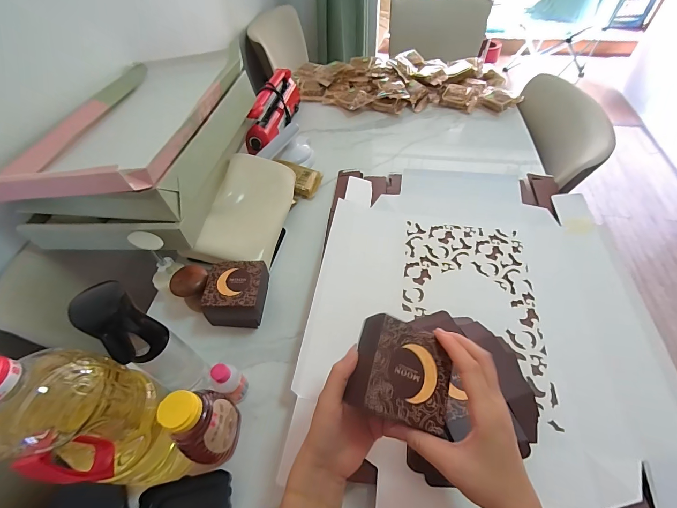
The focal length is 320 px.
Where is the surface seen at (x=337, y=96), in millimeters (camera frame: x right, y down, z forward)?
(-4, -494, 996)

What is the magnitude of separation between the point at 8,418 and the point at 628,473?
0.660m

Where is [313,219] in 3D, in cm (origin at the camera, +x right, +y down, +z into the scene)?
(-5.8, -7.7, 72.2)

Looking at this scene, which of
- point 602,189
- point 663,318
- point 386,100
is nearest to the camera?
point 386,100

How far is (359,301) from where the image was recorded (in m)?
0.535

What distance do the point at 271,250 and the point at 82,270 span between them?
0.363 m

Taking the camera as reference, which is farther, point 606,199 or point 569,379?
point 606,199

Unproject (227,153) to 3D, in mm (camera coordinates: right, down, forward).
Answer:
(-230, -209, 660)

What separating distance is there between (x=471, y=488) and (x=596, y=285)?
1.426 feet

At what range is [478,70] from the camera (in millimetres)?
1003

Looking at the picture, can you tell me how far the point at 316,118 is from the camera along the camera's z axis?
0.962 meters

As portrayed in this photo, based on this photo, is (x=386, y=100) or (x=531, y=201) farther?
(x=386, y=100)

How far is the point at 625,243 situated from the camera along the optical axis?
1510mm

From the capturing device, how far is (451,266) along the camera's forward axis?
0.585m

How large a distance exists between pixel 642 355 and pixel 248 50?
149.0cm

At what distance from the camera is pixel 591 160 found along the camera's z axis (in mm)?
674

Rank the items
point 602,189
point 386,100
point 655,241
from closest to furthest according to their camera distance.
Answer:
point 386,100, point 655,241, point 602,189

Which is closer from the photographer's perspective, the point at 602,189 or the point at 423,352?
the point at 423,352

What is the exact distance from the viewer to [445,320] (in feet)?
1.585

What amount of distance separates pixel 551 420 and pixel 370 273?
1.080 feet

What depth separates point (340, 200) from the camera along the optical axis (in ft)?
2.159

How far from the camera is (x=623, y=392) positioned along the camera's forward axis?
0.431m

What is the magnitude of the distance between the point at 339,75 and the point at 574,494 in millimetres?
1123
